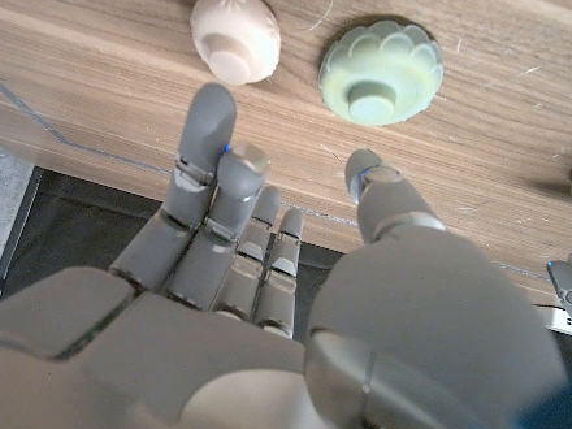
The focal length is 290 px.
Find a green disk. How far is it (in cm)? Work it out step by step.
Pixel: (380, 66)
Endpoints: (371, 25), (390, 123)
Size in pixels = sqrt((390 - 371)**2 + (123 - 25)**2) = 100 px
Real size ~ 5.0 cm
Depth = focal length * real size / size in pixels = 290 * 5.0 / 100 = 14.5 cm
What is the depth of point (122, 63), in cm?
22.7
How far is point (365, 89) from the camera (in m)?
0.156
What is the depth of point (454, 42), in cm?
14.3
